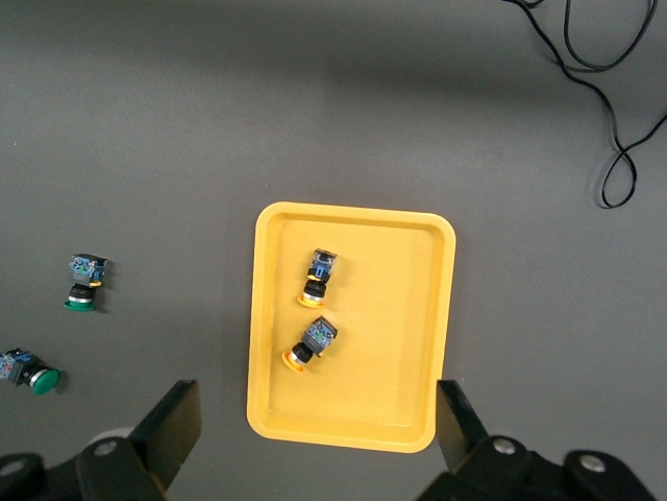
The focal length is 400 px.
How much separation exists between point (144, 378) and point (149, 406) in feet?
0.148

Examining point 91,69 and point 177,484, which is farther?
point 177,484

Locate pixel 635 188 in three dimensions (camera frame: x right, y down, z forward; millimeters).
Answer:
(398, -85, 532)

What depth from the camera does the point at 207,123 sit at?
561 mm

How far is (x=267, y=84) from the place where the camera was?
0.550 meters

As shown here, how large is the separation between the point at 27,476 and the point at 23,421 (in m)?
0.709

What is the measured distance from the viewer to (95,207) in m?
0.585

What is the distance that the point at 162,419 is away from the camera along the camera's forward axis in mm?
122

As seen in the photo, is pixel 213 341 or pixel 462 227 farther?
pixel 213 341

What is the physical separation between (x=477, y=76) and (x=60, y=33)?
0.581m

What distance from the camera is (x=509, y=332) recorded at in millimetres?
562

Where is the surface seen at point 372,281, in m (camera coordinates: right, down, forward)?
(0.051, 0.041, 0.567)

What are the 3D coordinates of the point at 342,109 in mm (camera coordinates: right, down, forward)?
(8, -194, 547)

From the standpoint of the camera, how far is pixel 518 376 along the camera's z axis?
22.36 inches

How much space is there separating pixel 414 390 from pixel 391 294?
5.67 inches

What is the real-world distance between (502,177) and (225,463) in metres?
0.583

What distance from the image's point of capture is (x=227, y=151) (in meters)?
0.563

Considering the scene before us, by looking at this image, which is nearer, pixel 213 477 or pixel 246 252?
pixel 246 252

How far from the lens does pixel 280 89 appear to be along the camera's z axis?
55.0 centimetres

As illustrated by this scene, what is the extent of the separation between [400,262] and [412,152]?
0.150 metres

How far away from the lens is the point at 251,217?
570 mm
